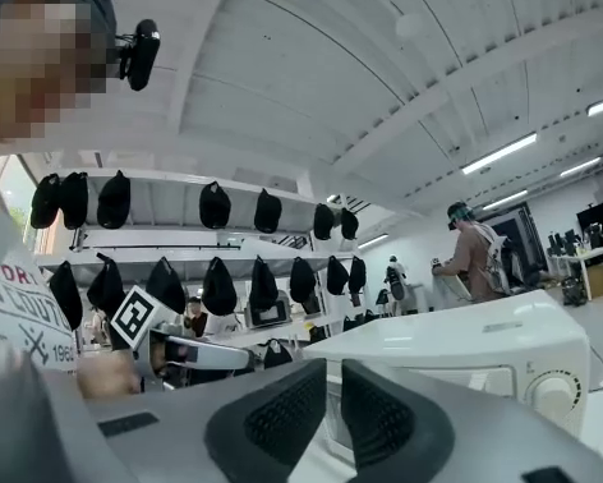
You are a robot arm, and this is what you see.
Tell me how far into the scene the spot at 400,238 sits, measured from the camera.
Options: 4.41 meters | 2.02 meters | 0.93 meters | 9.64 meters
4.41 meters

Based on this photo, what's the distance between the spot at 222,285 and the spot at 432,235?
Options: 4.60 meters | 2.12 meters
4.60 meters

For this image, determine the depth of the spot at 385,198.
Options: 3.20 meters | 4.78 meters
3.20 meters

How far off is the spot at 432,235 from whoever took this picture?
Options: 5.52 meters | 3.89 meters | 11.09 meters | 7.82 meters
3.89 meters

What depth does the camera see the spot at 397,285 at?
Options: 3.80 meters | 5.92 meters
3.80 meters

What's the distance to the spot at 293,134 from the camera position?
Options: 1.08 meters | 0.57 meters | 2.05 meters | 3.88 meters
2.05 meters

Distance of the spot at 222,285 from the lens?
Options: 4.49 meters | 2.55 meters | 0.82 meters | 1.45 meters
0.82 meters

